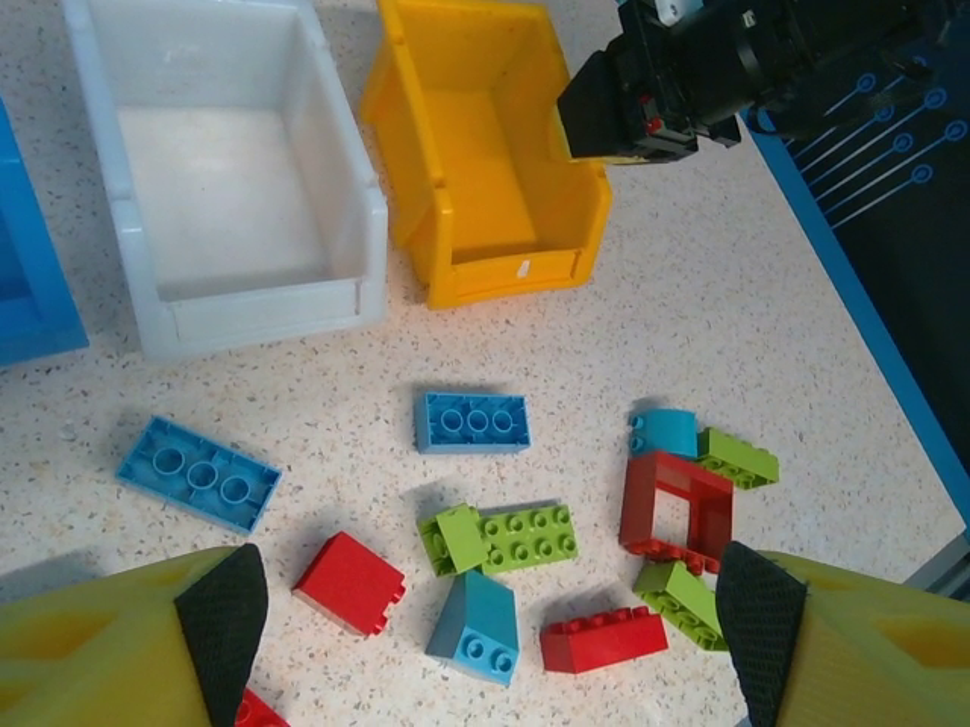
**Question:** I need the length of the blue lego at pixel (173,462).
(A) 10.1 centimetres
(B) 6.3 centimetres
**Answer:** B

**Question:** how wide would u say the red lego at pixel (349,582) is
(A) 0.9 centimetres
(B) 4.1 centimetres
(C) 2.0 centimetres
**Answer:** B

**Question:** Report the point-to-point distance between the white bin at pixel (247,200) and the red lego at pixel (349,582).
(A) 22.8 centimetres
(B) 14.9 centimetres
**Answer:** A

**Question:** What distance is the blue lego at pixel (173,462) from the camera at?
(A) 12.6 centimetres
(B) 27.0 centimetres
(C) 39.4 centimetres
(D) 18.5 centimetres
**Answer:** B

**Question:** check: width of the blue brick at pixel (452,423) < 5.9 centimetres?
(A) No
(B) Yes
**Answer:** B

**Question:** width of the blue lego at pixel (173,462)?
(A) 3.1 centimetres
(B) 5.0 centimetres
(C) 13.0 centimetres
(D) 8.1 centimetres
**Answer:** A

